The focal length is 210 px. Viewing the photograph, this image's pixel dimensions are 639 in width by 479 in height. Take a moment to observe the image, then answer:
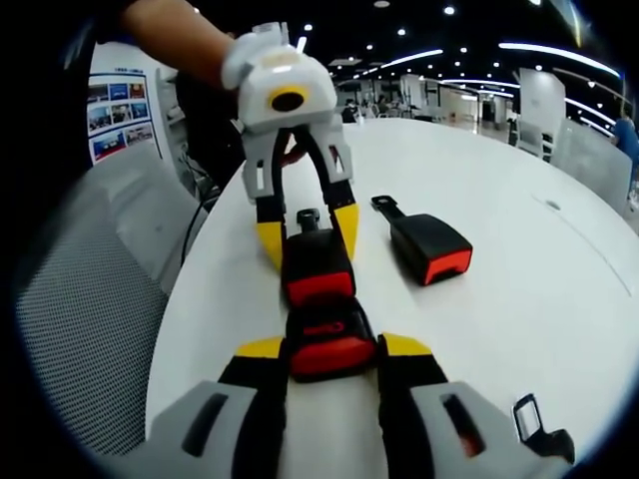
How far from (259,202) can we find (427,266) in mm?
142

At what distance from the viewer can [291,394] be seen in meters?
0.101

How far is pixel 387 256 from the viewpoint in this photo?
0.610 ft

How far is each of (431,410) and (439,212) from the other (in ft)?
0.785

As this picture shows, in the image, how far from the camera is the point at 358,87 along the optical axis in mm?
4785

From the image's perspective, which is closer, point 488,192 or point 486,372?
point 486,372

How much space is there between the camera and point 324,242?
167 mm

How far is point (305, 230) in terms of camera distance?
9.03 inches

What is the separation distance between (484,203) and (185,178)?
2.417 m

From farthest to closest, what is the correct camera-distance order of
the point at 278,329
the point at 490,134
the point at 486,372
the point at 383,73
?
the point at 383,73 → the point at 490,134 → the point at 278,329 → the point at 486,372

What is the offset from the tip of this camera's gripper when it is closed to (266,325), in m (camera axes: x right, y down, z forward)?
(-0.049, -0.003, 0.018)

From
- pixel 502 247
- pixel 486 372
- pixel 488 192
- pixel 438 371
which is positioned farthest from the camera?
pixel 488 192

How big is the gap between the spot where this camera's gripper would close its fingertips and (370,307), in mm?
38

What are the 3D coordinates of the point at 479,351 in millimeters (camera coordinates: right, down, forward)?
(101, 70, 99)

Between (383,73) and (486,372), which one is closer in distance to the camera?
(486,372)

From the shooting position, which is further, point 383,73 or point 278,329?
point 383,73

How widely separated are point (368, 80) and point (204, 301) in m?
6.697

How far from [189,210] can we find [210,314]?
0.226 m

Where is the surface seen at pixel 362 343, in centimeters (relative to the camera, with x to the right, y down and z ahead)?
(1.9, 5.2, 10.2)

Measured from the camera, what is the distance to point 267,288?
0.174 m

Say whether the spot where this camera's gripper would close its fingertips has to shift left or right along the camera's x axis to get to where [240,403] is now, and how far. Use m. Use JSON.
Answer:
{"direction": "left", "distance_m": 0.031}

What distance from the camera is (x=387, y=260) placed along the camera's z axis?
0.182m

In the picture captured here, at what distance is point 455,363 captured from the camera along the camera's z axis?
9.8 centimetres

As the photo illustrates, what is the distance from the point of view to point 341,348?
0.101 metres

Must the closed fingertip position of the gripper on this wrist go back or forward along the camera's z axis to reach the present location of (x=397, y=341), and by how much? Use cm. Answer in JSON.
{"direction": "back", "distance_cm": 2.9}

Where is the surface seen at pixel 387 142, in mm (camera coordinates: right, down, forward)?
(196, -332, 599)

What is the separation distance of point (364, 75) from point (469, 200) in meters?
6.545
